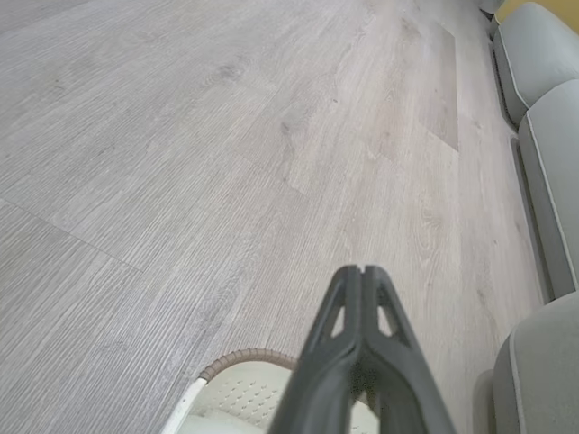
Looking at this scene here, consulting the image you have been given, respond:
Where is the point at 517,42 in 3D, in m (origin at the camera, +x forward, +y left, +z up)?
(2.060, -1.141, 0.892)

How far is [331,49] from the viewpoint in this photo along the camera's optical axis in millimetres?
1305

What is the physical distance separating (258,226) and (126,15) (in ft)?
1.726

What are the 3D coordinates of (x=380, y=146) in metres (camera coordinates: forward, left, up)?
(1.094, -0.228, 0.180)

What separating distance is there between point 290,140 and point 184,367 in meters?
0.526

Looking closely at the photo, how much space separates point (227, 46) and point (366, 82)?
1.468 feet

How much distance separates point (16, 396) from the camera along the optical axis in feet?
1.513

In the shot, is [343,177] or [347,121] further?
[347,121]

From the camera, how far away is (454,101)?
159.6 centimetres

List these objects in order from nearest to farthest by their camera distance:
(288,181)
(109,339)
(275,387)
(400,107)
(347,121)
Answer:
(275,387), (109,339), (288,181), (347,121), (400,107)

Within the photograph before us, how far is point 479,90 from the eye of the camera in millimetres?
1826

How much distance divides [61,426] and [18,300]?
0.145 meters

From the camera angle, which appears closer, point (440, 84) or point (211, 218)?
point (211, 218)

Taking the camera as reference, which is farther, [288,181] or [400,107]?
[400,107]

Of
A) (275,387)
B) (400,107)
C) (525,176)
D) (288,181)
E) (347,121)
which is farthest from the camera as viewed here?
(525,176)

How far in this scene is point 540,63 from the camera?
5.558 ft

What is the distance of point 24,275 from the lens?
53.9cm

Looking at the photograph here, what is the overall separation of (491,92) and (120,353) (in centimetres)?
194.6

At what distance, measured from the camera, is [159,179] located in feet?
2.328

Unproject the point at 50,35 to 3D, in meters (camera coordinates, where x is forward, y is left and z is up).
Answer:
(0.797, 0.387, 0.299)

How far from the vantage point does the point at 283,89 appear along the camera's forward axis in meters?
1.036

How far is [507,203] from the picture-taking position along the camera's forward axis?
1269 millimetres

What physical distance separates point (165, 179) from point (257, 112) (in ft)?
0.973
